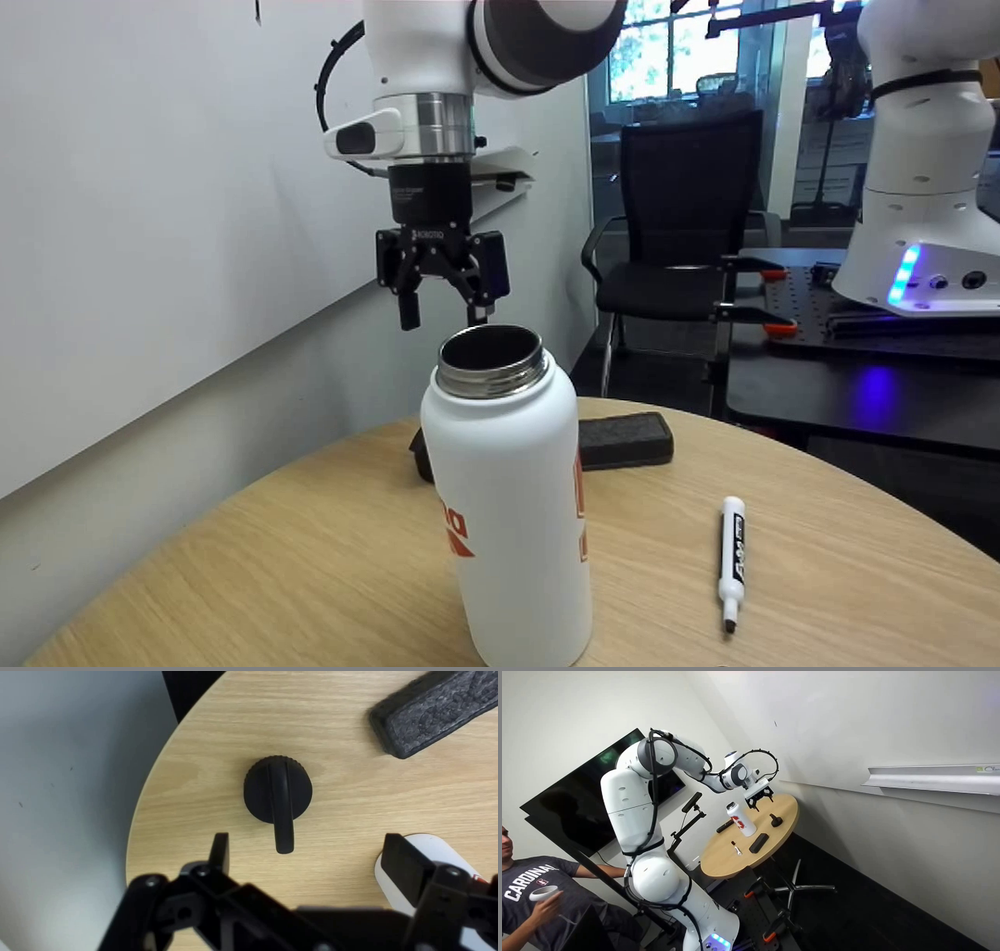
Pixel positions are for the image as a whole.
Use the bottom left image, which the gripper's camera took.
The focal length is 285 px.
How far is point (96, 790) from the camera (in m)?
0.38
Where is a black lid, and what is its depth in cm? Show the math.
Position in the image: (263, 789)
Opposite edges: (243, 791), (304, 812)
Size in the image = √((304 − 243)² + (812 − 791)²) = 65 px
Actual size ≈ 6.6 cm
Distance from the camera = focal length × actual size / size in the image = 285 × 6.6 / 65 = 28.9 cm
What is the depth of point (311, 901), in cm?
38.0
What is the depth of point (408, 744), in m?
0.25
